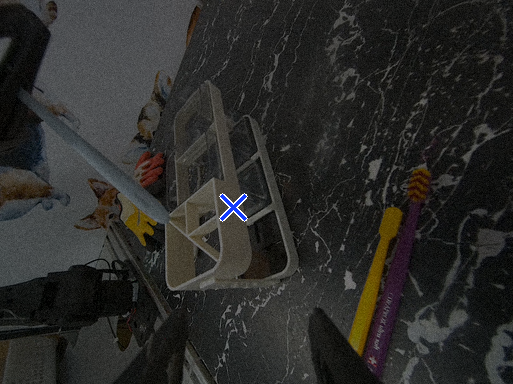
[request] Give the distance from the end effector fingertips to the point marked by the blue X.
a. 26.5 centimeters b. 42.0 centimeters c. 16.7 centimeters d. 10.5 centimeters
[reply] d
